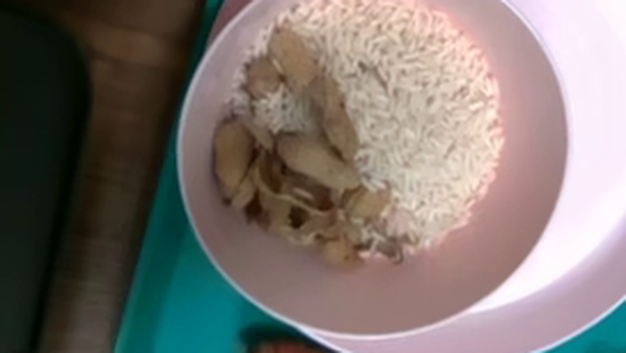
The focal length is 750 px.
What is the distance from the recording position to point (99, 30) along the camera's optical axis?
25.7 cm

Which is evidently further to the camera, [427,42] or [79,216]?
[79,216]

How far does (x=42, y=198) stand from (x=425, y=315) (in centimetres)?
13.9

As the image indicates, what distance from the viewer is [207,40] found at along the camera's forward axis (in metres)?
0.246

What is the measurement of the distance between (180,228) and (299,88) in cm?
7.1

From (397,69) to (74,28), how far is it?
11.2cm

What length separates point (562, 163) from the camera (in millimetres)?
231

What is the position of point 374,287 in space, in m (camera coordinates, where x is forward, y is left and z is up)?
(0.257, -0.022, -0.038)

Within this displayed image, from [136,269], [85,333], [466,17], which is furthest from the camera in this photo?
[85,333]

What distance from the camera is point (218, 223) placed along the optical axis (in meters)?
0.239

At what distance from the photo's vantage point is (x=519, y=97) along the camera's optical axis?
24.9cm

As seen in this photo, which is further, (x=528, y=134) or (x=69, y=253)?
(x=69, y=253)

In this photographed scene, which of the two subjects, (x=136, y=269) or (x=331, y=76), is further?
(x=136, y=269)

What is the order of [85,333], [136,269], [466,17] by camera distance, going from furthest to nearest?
[85,333] → [136,269] → [466,17]

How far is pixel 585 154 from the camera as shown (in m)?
0.280

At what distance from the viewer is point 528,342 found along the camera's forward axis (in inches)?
11.16

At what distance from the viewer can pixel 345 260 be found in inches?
10.14

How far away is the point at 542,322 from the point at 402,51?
11.9cm

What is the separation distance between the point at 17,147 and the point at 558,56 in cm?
19.5

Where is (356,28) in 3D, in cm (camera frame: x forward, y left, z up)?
(24.7, -1.5, 5.0)

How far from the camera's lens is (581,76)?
0.272 meters

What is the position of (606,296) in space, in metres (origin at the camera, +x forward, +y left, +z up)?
(0.282, -0.112, -0.046)

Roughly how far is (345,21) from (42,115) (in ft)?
0.356
